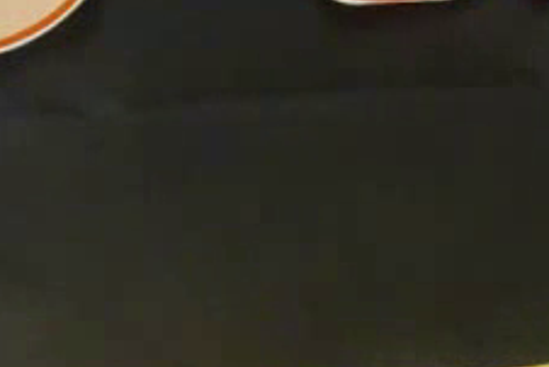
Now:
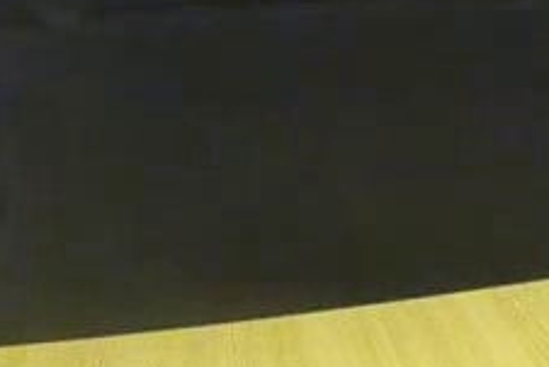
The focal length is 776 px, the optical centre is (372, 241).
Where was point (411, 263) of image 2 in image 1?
[447, 340]
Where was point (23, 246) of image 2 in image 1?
[70, 319]
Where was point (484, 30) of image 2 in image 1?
[512, 113]
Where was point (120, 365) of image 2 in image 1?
out of view
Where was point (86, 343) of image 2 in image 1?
out of view
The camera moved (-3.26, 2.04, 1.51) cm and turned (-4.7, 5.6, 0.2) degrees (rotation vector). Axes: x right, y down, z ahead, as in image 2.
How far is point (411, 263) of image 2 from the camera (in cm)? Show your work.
Same point in image 1: (447, 340)
Lens distortion: too large to triangulate
Estimated depth ~ 64.8 cm
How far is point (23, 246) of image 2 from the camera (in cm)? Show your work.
Same point in image 1: (70, 319)
Lens distortion: too large to triangulate
Estimated depth ~ 55.1 cm
